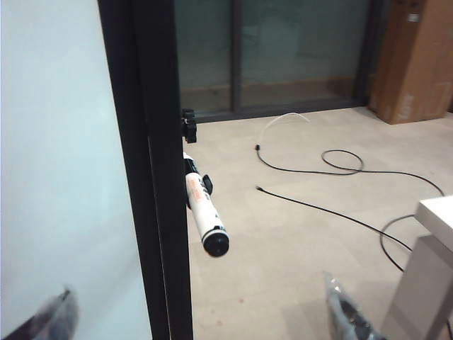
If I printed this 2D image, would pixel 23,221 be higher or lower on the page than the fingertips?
Higher
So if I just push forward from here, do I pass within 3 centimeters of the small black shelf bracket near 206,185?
No
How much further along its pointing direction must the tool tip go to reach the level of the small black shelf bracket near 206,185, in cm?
13.3 centimeters
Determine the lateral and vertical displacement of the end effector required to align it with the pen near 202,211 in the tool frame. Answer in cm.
Left 1.1 centimeters, down 4.7 centimeters
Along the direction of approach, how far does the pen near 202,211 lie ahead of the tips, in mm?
96 millimeters
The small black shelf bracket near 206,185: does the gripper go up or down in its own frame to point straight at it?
Down
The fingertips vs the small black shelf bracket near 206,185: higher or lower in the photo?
Lower
